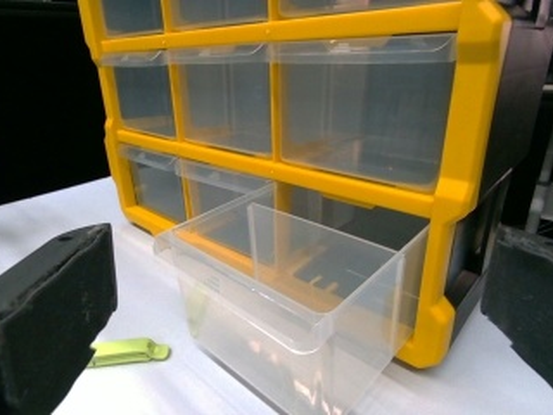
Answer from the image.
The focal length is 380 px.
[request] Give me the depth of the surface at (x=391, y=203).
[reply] 8.8 inches.
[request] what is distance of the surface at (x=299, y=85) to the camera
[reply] 9.8 inches.
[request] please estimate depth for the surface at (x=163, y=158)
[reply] 14.8 inches.
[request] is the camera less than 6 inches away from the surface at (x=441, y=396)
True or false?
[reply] False.
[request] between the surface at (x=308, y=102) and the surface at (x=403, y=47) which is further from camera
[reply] The surface at (x=308, y=102).
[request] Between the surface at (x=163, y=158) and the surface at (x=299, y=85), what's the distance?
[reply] 7.2 inches.
